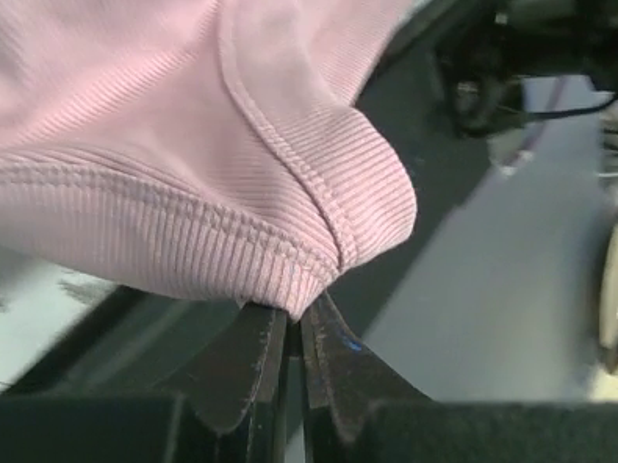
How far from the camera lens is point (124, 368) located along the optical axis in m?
0.230

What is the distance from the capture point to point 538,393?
2.051 ft

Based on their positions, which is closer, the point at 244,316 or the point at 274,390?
the point at 274,390

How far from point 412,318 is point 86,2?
0.995 ft

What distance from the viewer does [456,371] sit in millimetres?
459

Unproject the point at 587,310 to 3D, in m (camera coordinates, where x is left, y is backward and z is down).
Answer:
(-0.336, -0.743, 0.095)

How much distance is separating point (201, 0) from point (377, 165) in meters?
0.080

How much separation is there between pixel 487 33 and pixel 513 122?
0.256ft

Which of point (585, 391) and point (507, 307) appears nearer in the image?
point (507, 307)

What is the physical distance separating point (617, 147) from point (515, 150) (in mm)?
295

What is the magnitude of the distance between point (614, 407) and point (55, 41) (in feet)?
0.471

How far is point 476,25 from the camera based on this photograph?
42.5 cm

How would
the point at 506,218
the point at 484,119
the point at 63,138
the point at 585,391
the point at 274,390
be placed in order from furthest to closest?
the point at 585,391
the point at 506,218
the point at 484,119
the point at 63,138
the point at 274,390

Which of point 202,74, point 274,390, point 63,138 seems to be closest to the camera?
point 274,390

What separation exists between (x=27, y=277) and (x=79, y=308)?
2.2 centimetres

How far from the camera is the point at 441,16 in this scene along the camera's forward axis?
39.7 cm

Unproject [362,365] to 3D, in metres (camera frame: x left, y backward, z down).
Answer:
(-0.008, -0.090, 0.020)

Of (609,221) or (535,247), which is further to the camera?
(609,221)

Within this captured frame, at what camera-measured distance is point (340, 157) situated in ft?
0.435

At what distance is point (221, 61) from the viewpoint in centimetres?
17.4

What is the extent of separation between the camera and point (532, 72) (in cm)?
44.7

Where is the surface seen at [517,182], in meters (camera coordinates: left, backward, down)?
(-0.177, -0.524, -0.042)

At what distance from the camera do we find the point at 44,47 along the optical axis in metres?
0.141
